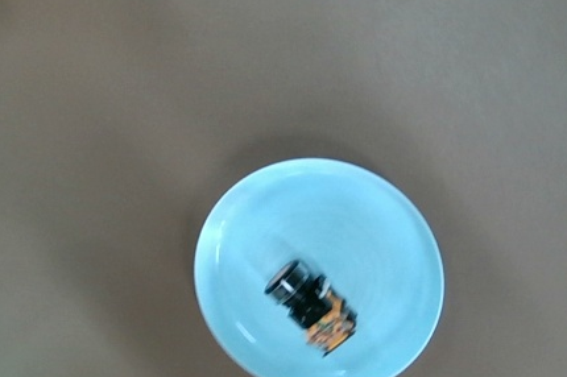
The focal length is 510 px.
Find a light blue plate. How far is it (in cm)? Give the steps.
Pixel: (326, 214)
Endpoints: (231, 189), (407, 365)
Span in pixels = √((407 - 231)² + (365 - 189)²) = 249 px
Real span ≈ 18.4 cm
Depth = focal length × real span / span in pixels = 510 × 18.4 / 249 = 37.7 cm
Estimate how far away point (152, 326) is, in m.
0.436
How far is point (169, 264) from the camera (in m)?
0.416
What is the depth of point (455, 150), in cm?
34.7
